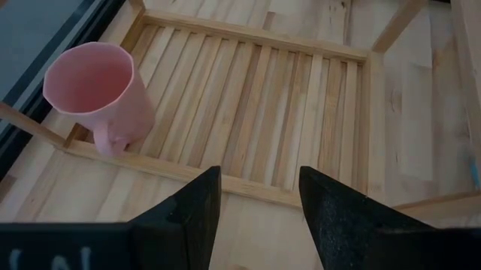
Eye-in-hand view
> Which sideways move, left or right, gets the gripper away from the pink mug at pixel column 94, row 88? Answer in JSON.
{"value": "right"}
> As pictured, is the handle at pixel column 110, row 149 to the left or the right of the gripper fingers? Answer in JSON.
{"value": "left"}
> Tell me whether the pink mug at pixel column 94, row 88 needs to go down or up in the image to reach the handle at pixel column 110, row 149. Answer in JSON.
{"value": "down"}
